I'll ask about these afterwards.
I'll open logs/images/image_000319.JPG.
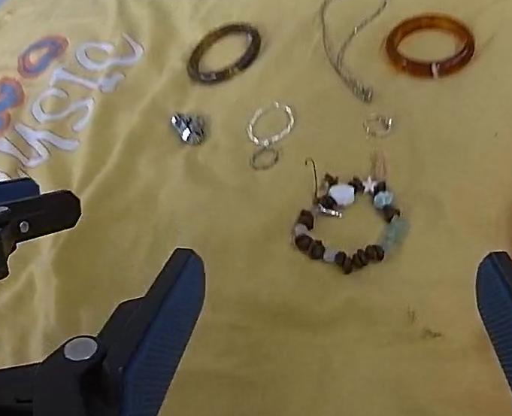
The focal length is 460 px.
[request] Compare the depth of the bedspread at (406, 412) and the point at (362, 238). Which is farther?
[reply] The point at (362, 238)
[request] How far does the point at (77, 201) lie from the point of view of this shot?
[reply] 224 mm
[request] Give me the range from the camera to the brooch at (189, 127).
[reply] 380 mm
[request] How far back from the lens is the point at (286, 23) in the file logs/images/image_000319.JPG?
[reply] 423 mm
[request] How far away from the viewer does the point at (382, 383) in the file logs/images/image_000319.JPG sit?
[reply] 218 mm
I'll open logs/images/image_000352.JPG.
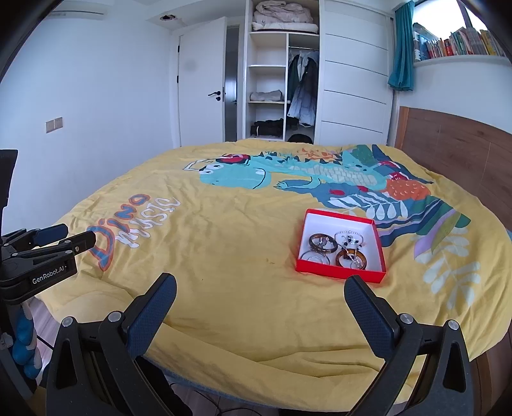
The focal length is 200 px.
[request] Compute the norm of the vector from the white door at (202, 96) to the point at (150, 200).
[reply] 1834 mm
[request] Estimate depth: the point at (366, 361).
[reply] 220 mm
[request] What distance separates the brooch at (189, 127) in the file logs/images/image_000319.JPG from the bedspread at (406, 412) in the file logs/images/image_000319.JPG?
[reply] 273 mm
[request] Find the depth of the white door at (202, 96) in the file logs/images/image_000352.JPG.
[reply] 1880 mm
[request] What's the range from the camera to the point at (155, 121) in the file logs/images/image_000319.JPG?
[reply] 399 mm
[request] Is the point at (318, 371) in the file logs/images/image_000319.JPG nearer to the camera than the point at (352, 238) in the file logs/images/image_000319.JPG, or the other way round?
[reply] The point at (318, 371) in the file logs/images/image_000319.JPG
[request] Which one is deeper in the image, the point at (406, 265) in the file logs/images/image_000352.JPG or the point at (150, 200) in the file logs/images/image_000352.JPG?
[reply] The point at (150, 200) in the file logs/images/image_000352.JPG
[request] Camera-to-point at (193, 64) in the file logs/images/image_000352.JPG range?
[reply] 1730 mm
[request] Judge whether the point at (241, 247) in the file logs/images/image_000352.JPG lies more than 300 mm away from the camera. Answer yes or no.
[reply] Yes
